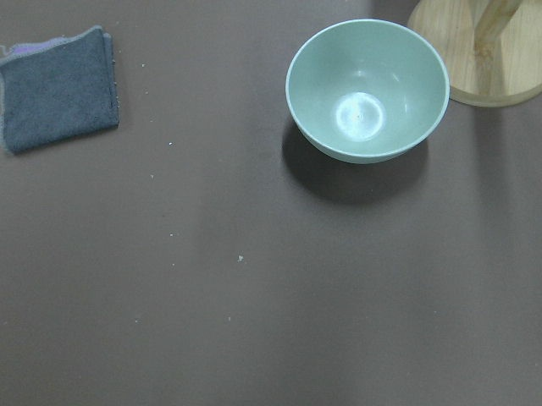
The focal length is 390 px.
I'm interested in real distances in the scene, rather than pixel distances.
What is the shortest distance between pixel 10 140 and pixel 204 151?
201mm

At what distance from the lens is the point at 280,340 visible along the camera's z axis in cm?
32.9

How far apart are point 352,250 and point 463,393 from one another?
138 millimetres

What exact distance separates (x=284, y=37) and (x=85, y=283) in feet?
1.037

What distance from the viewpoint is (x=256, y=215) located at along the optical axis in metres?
0.363

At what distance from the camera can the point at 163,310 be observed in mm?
346

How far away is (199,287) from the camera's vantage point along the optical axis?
349 mm

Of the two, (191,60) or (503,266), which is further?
(191,60)

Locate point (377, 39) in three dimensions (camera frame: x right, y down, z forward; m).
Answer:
(0.095, -0.147, 0.354)

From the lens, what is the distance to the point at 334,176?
0.366m

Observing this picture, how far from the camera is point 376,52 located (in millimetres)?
361

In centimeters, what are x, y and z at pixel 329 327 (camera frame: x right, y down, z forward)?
(4.8, 10.6, 32.8)

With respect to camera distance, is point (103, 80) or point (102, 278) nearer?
point (102, 278)

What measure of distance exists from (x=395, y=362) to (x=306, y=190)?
0.163 meters

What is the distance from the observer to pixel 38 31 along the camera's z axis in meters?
0.453

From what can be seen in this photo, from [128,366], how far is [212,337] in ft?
0.250

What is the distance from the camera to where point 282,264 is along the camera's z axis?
13.66 inches

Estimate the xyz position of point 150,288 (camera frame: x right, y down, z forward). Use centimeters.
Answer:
(-11.0, 7.8, 35.3)

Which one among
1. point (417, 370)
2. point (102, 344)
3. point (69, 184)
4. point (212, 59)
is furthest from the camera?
point (212, 59)

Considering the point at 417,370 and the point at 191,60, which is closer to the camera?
the point at 417,370

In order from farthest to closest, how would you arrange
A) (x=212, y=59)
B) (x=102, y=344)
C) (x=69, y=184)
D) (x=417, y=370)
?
(x=212, y=59), (x=69, y=184), (x=102, y=344), (x=417, y=370)

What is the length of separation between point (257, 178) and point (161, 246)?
109 millimetres

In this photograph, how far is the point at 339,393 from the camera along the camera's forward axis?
1.026 feet
